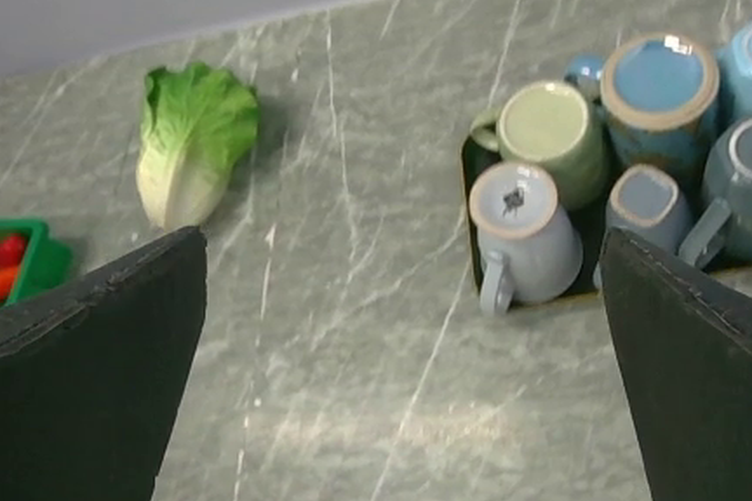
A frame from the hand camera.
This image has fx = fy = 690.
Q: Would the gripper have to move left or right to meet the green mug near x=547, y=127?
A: right
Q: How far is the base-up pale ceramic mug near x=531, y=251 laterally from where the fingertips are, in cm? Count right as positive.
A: 8.1
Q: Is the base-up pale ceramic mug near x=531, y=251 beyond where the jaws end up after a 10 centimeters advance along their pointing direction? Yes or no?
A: Yes
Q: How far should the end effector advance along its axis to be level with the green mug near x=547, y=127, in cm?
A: 28.5
